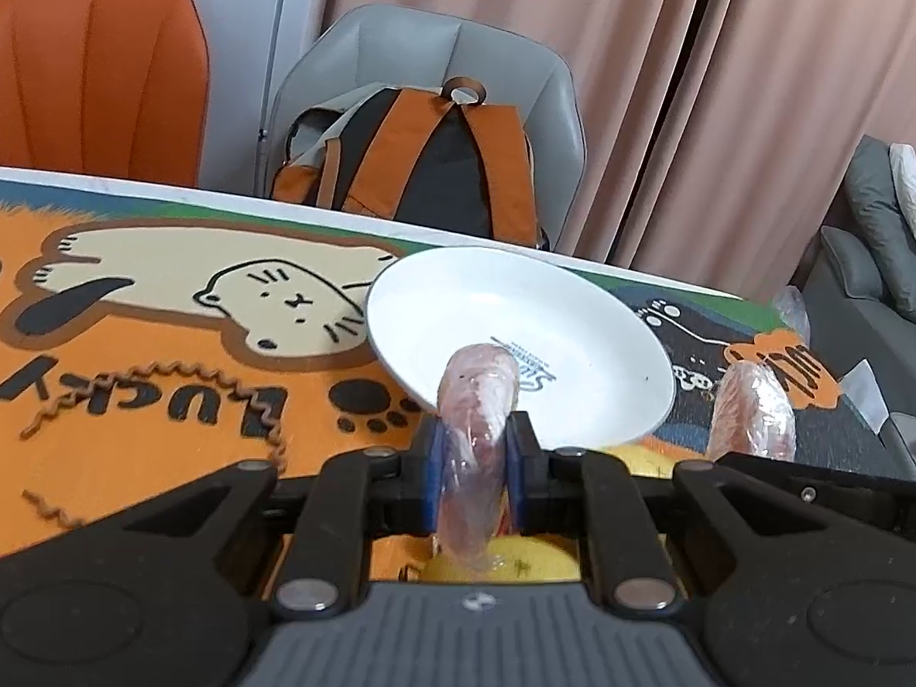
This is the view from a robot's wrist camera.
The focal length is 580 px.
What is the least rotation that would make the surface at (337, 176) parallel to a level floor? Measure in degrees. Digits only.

41

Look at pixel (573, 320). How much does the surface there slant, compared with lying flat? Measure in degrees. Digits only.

38

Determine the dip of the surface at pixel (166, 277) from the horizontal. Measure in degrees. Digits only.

0

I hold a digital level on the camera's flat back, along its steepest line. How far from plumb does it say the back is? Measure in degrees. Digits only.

36

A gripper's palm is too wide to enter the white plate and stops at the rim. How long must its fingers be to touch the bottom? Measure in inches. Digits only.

1.3

